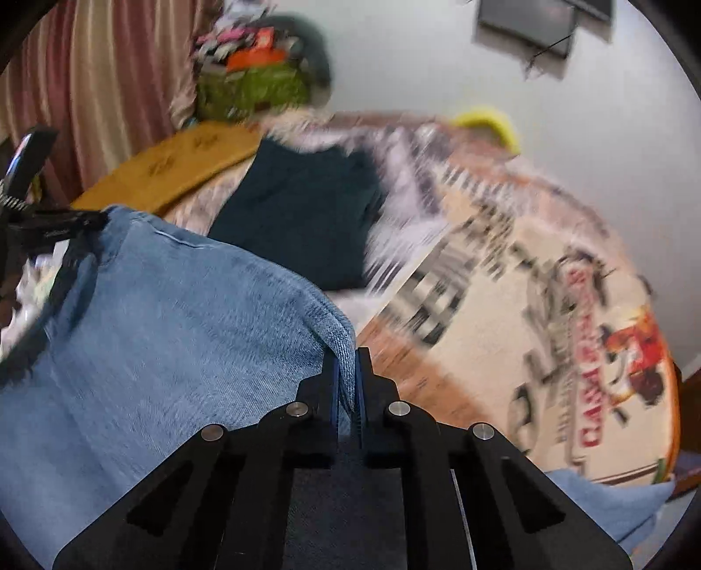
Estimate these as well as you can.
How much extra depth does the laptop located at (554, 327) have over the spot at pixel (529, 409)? no laptop visible
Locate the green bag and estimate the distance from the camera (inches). (249, 92), 38.7 inches
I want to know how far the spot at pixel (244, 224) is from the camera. 12.2 inches
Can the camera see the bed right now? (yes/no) yes
